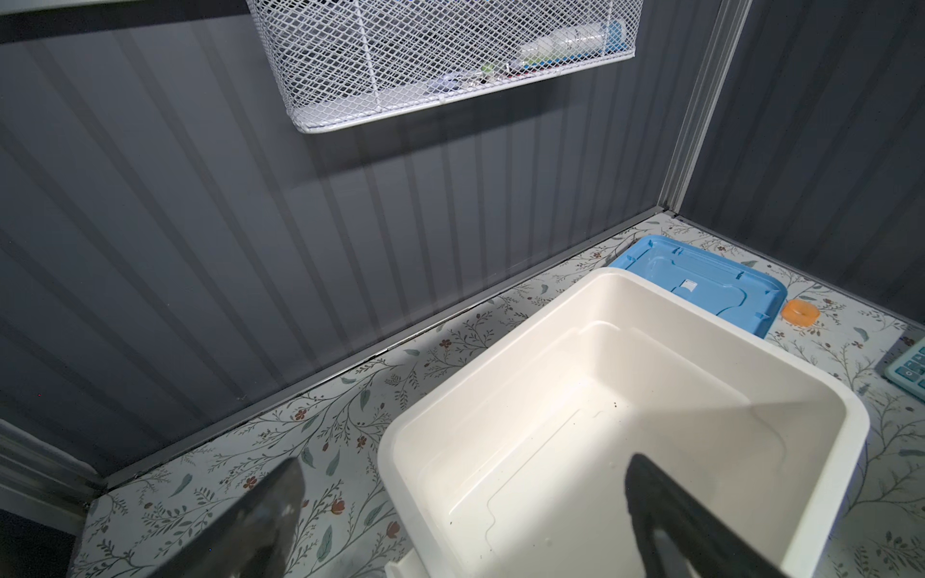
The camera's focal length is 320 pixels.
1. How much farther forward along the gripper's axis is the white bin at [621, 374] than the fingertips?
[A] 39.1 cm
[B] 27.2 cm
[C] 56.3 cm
B
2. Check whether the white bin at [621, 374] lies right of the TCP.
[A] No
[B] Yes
B
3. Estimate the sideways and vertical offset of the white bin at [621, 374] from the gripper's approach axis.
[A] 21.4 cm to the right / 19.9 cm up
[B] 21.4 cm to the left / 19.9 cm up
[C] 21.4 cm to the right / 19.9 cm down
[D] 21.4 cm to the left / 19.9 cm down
C
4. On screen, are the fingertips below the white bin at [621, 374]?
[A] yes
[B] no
A
